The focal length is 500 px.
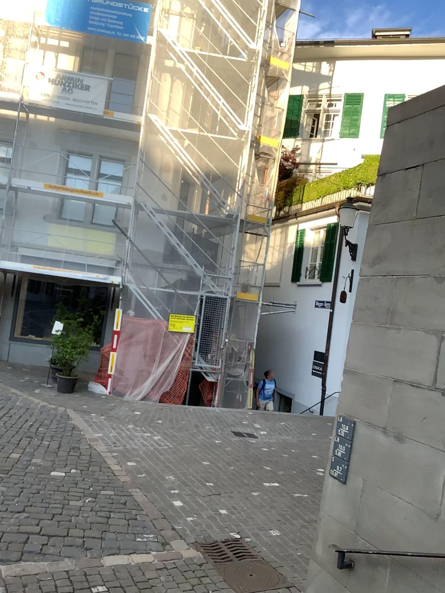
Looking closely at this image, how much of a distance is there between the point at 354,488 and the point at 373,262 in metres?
1.28

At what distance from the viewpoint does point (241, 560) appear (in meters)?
4.45

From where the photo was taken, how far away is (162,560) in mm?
4254

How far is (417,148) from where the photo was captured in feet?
8.99

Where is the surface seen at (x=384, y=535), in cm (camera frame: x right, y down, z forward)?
(81, 122, 246)

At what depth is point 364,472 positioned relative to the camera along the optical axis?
2662 millimetres

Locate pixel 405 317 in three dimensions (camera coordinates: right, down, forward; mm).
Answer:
(965, 143, 2602)

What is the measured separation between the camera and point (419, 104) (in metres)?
2.79

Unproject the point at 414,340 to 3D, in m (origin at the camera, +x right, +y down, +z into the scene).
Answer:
(0.98, 0.26, 2.52)

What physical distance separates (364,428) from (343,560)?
0.73 metres

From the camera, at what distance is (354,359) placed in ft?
9.49

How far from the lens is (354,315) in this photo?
2.95 meters

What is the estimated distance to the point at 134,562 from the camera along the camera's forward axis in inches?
163

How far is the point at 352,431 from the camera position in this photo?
2805mm
